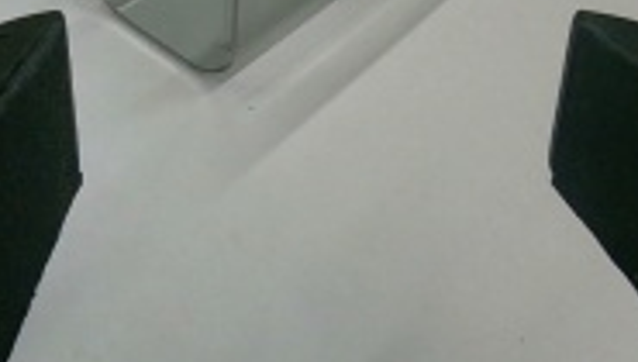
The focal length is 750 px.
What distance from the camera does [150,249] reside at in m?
0.181

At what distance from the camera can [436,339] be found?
6.92 inches

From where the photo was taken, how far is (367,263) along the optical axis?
18.6 cm

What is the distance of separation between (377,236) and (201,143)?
0.175 ft

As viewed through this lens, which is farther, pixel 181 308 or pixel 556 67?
pixel 556 67

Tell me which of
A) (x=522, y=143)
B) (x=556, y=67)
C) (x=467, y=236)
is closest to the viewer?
(x=467, y=236)

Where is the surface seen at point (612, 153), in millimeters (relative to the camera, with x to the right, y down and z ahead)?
(37, -4, 99)

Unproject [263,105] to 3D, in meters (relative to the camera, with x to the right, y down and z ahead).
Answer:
(-0.016, -0.022, 0.214)

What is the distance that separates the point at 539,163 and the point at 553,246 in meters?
0.027

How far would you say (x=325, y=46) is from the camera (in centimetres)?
23.2

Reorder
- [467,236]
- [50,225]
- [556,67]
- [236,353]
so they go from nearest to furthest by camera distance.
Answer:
[50,225], [236,353], [467,236], [556,67]

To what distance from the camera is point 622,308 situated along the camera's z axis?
0.186m

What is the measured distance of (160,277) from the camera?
17.7 centimetres

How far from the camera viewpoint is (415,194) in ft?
0.656

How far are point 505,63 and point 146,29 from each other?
111 millimetres

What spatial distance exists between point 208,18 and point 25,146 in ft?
0.386

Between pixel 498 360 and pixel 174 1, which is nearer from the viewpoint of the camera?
pixel 498 360

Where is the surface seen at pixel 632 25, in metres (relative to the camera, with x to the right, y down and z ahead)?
(0.042, -0.021, 0.102)

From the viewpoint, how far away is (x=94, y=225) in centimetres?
18.3

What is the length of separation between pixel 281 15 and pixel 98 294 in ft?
0.318

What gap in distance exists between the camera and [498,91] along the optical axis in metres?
0.228

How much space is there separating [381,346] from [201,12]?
0.097 meters

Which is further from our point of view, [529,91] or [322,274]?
[529,91]
